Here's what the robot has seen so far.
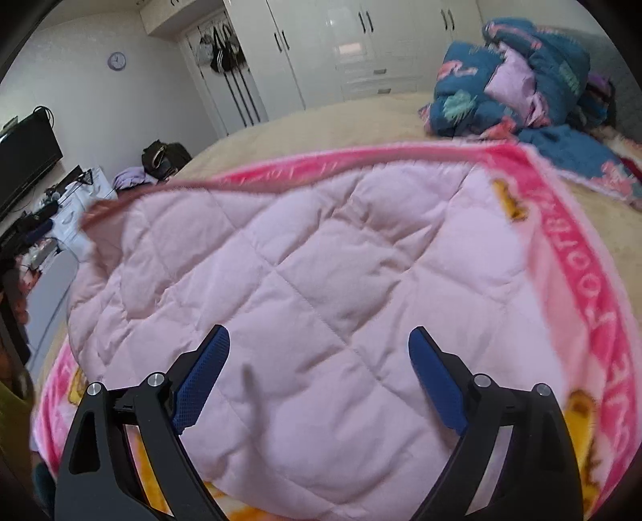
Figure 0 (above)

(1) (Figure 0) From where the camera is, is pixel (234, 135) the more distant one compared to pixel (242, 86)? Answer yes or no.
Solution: No.
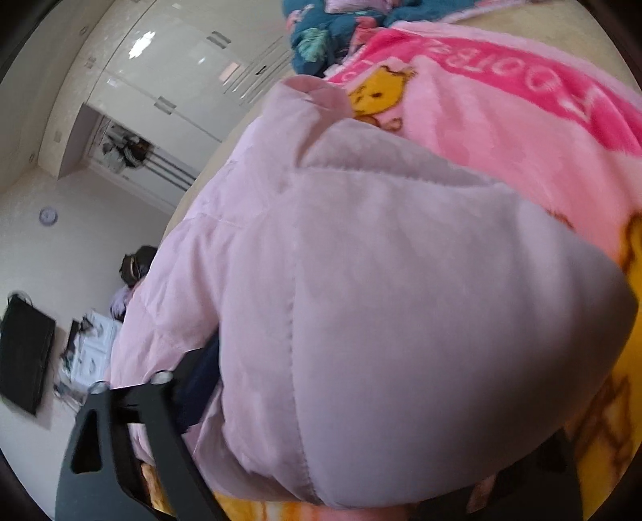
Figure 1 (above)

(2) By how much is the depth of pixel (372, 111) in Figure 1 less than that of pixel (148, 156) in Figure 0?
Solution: 1.5 m.
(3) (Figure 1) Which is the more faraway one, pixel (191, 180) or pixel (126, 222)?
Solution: Pixel (191, 180).
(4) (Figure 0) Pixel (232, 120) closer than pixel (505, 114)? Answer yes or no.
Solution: No.
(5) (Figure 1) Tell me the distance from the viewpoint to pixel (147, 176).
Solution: 2.6 m.
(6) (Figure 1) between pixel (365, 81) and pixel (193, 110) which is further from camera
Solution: Pixel (193, 110).
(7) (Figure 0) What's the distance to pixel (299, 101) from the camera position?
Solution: 2.1 m.
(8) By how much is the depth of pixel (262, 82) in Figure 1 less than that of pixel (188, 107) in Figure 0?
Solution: 0.5 m.
